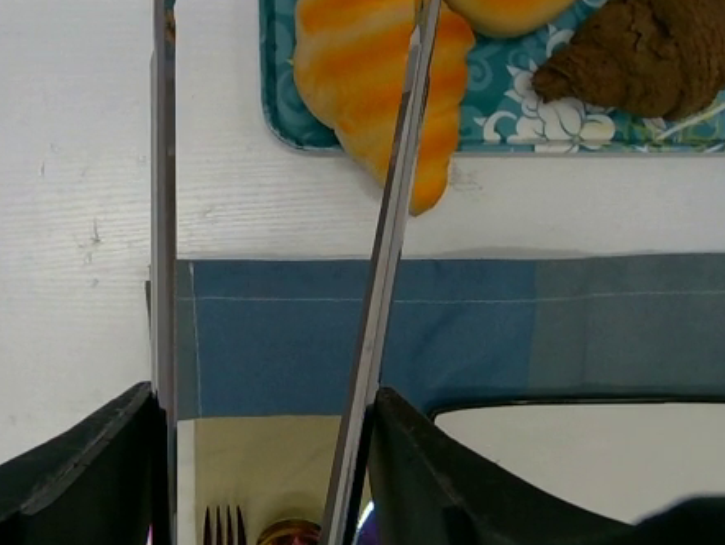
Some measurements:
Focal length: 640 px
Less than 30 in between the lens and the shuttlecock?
Shuttlecock not visible
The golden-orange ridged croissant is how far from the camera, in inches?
11.1
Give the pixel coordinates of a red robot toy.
No red robot toy visible
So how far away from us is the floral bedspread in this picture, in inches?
Not found
